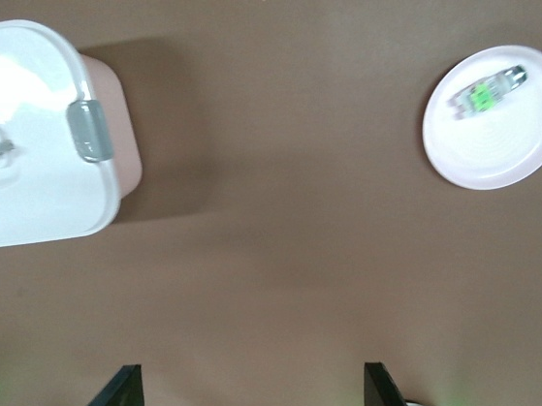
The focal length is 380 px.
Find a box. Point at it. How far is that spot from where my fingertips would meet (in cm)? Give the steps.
Where the fingertips would meet: at (253, 370), depth ~ 16.4 cm
Box: at (25, 126), depth ~ 42.0 cm
Ahead = object depth - fingertip depth = 42.0 - 16.4 = 25.6 cm
Right of the fingertips ~ -27.5 cm
Down from the fingertips ~ -18.2 cm
Total distance = sqrt(ahead**2 + right**2 + down**2) = sqrt(25.6**2 + (-27.5)**2 + (-18.2)**2) = 41.7 cm
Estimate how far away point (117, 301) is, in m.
0.672
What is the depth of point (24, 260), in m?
0.659
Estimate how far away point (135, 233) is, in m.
0.622
